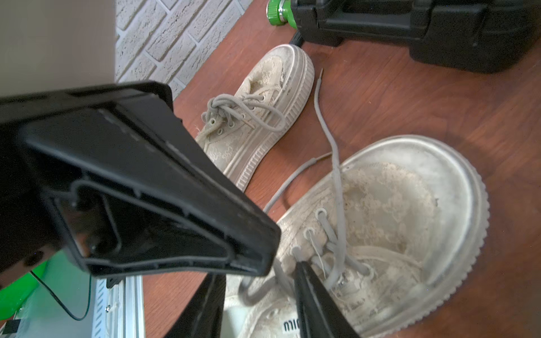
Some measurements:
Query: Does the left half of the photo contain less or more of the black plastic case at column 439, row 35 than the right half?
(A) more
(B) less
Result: B
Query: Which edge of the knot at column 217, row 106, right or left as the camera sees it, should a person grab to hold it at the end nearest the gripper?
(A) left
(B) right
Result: B
